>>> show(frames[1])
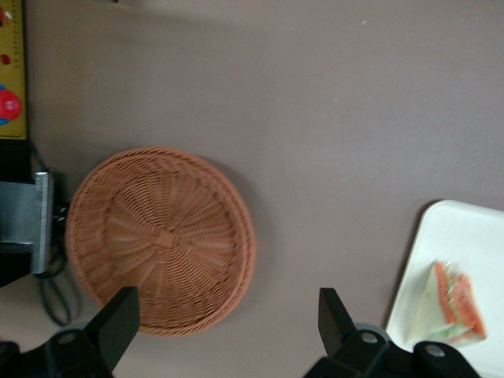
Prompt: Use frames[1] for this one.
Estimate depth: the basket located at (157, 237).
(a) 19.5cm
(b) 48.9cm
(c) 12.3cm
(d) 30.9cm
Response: (b)

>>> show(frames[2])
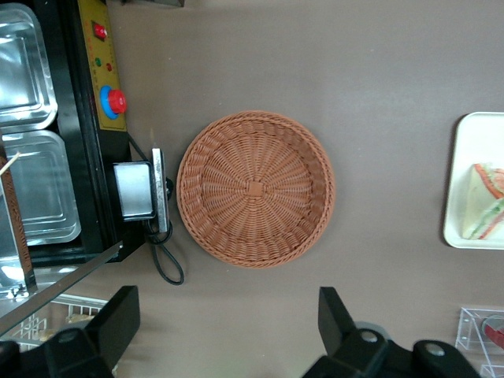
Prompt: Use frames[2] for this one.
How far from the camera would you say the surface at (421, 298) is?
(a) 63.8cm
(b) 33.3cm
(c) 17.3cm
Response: (a)

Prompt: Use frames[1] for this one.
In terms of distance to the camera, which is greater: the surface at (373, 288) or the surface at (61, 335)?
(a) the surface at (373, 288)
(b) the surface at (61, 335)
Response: (a)

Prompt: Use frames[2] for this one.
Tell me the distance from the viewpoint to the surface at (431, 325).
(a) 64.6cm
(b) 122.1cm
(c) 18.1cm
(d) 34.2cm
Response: (a)

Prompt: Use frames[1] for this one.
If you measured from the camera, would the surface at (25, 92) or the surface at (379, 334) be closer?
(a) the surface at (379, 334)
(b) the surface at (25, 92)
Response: (a)

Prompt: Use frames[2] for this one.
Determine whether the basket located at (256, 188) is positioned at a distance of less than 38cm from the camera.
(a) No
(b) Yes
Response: (a)

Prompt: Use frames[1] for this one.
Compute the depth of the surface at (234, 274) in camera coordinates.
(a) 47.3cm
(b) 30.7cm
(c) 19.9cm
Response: (a)

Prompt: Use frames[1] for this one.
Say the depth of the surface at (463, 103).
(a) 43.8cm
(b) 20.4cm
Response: (a)

